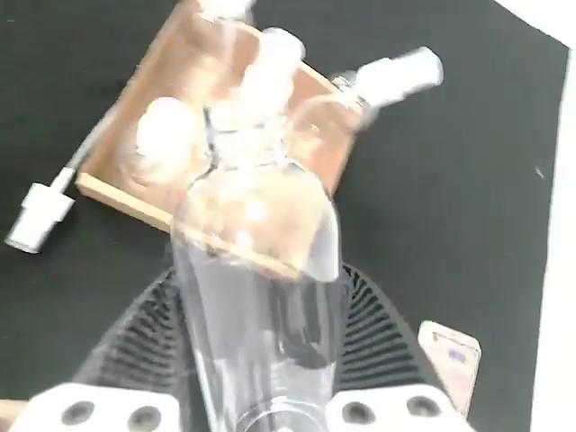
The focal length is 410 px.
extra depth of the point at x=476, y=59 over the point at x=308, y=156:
13.0 cm
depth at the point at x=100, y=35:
29.1 cm
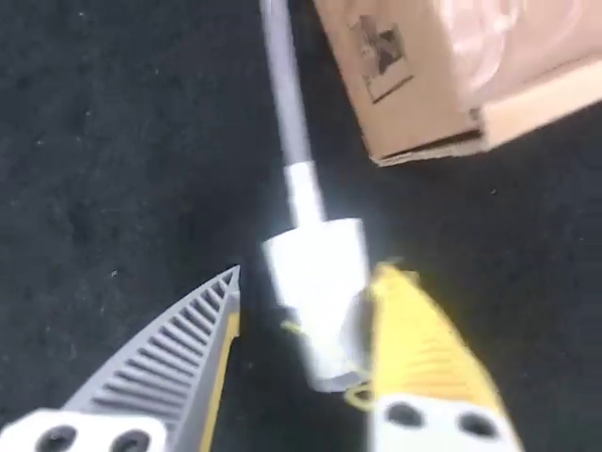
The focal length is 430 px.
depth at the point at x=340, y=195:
13.8 cm
